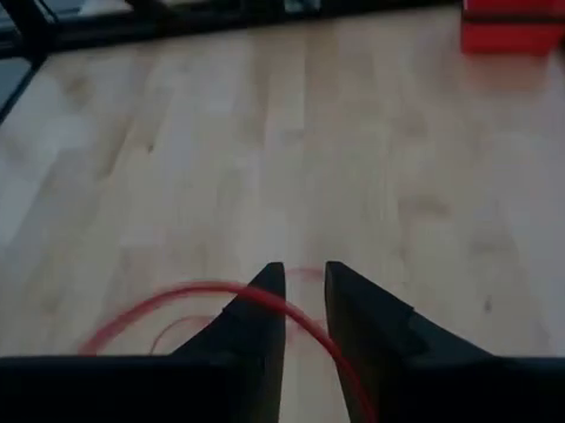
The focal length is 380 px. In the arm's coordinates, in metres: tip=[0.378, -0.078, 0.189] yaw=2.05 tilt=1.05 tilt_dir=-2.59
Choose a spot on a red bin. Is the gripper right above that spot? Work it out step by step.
Red bin: at (507, 25)
Going straight down, the gripper lands at: (319, 417)
Offset right in the picture ≈ 0.231 m
Offset up in the picture ≈ 0.359 m
Picture right, in the arm's axes = (cos(yaw), sin(yaw)) = (cos(2.05), sin(2.05)) = (-0.461, 0.887)
Picture up, in the arm's axes = (-sin(yaw), cos(yaw)) = (-0.887, -0.461)
Move = offset right × picture right + offset up × picture up = 0.231 × (-0.461, 0.887) + 0.359 × (-0.887, -0.461) = (-0.425, 0.039) m
New position = tip + move = (0.378, -0.078) + (-0.425, 0.039) = (-0.047, -0.039) m
Length of the move = √((-0.425)² + 0.039²) = 0.427 m
Lined up (within 0.02 m)? 0.427 ≥ 0.02, so no
